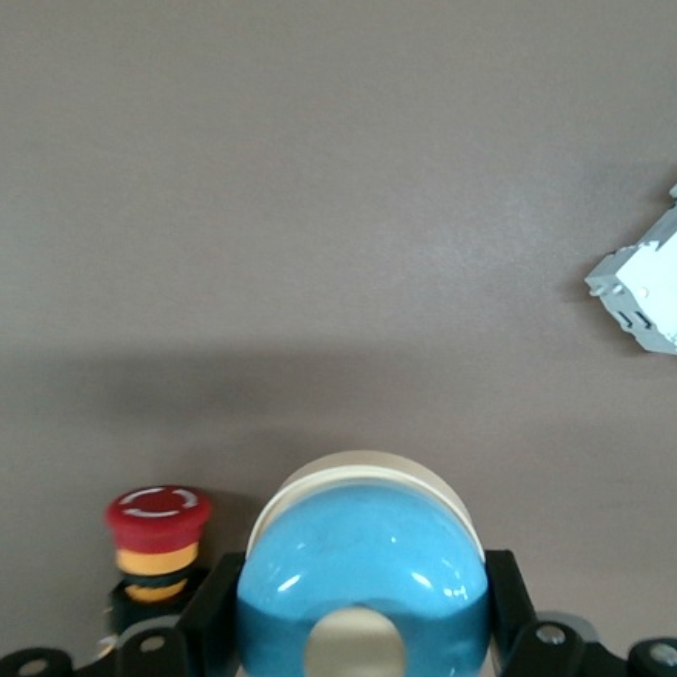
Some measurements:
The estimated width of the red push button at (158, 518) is 3.7 centimetres.
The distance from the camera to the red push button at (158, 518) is 22.3 centimetres.
